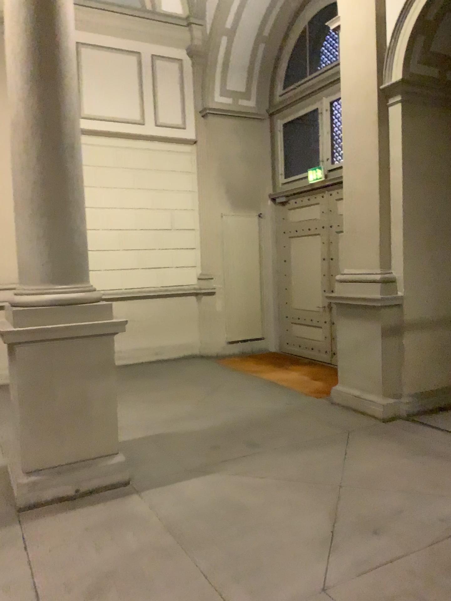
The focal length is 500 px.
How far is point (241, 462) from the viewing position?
13.9 ft

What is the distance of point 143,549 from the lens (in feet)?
9.95

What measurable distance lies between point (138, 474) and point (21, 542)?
108 cm

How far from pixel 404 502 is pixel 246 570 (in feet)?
4.33

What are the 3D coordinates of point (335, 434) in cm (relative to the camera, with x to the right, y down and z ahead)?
(108, 136, 484)

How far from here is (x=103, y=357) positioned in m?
3.89

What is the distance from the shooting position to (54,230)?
378 centimetres

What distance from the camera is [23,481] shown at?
11.9 ft

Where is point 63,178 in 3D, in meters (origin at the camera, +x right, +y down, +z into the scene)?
(-1.22, -0.88, 3.80)

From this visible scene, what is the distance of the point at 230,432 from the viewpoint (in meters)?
4.96

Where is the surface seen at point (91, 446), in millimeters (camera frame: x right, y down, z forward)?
(-1027, 1177, 3873)

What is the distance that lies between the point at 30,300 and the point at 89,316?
0.44m

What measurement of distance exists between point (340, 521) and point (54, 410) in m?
2.17

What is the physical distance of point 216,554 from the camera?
9.70ft

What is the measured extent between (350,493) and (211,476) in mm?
1072

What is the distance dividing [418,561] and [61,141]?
3.67 m

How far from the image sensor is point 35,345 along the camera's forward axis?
3.63 metres

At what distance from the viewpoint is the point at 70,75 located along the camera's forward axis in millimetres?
3887
